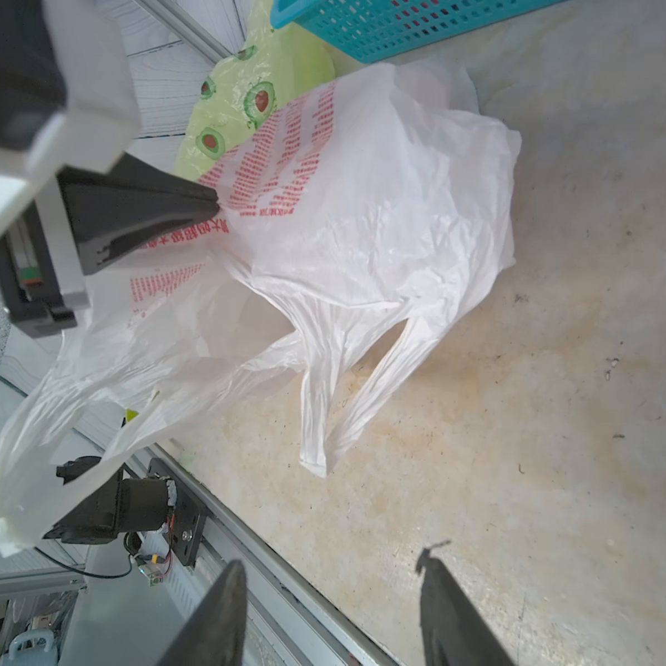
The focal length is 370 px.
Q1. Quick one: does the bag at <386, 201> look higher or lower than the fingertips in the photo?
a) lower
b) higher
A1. b) higher

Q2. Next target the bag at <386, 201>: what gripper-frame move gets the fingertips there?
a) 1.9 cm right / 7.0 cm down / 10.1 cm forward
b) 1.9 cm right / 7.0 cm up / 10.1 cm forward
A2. b) 1.9 cm right / 7.0 cm up / 10.1 cm forward

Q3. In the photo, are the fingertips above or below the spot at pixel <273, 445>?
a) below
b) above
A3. a) below

